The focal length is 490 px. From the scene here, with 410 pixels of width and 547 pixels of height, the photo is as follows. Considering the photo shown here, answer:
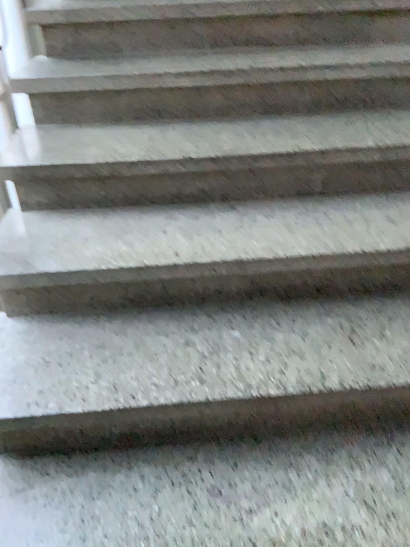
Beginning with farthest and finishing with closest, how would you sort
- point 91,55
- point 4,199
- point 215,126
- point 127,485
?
point 4,199 → point 91,55 → point 215,126 → point 127,485

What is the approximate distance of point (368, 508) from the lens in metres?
1.02

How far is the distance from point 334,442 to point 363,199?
745 millimetres

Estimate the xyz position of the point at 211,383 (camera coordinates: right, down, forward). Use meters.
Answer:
(0.01, 0.25, 1.11)

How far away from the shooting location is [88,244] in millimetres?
1321

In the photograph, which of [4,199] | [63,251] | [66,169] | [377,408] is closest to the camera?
[377,408]

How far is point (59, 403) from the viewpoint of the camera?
106cm

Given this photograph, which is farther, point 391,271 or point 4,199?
point 4,199

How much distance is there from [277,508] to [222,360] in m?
0.33

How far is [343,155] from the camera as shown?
56.8 inches

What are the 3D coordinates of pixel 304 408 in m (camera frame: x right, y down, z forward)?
(0.23, 0.31, 1.11)

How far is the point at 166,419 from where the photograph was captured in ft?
3.55

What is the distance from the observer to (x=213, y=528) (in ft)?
3.22

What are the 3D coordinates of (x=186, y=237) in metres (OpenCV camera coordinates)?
(-0.05, -0.10, 1.34)

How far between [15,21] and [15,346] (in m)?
1.21

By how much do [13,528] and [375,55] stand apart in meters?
1.75

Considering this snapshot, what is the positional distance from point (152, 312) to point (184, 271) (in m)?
0.17

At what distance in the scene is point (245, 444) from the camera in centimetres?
116

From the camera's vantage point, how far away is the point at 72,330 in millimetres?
1278

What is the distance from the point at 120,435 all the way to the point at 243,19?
149cm

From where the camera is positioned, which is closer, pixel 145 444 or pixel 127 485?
pixel 127 485

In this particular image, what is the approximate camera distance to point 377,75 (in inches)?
63.3

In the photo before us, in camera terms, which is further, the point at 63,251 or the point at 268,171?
the point at 268,171
